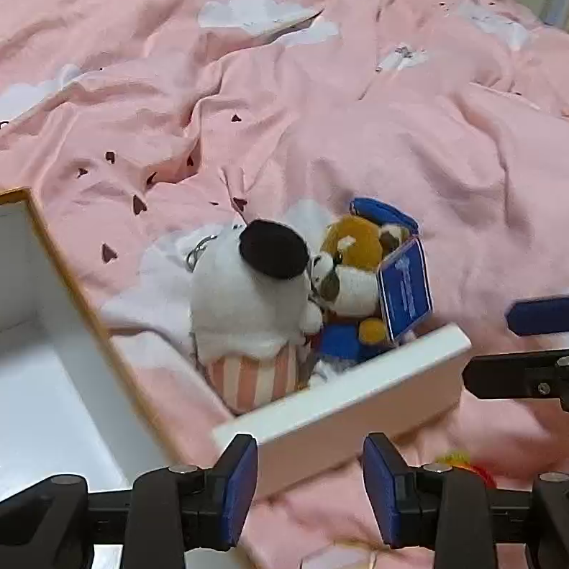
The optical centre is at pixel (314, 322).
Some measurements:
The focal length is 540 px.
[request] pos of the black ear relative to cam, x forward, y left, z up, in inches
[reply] [11.3, 0.8, 1.5]
